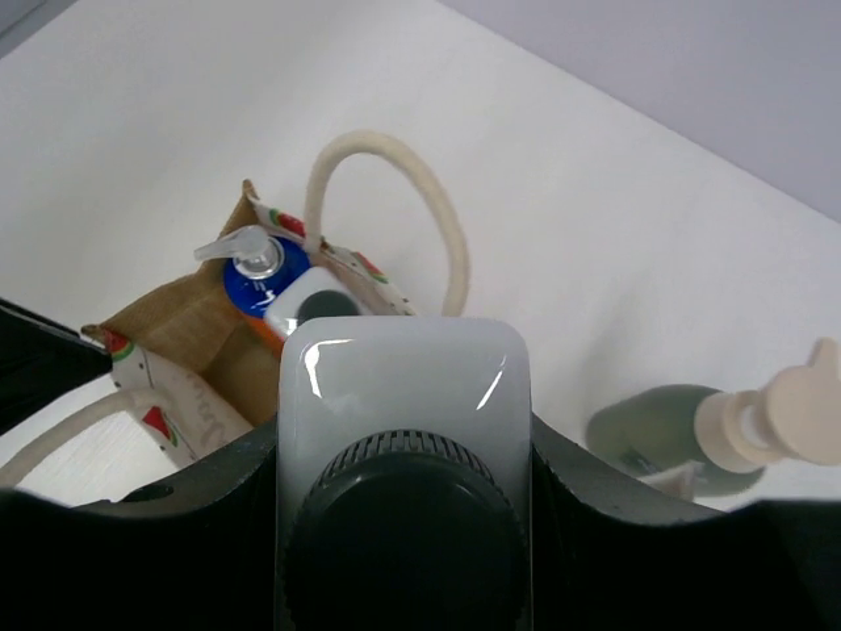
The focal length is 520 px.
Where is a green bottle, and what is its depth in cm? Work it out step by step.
Location: (664, 427)
Edges: (710, 388), (740, 492)
Apparent span = √((740 − 710)² + (492 − 388)²) = 108 px
Actual span ≈ 6.9 cm
Distance from the camera = focal length × actual span ÷ apparent span = 520 × 6.9 ÷ 108 = 33.2 cm
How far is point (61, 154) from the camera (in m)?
0.498
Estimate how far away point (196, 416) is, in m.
0.333
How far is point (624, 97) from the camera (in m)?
0.557
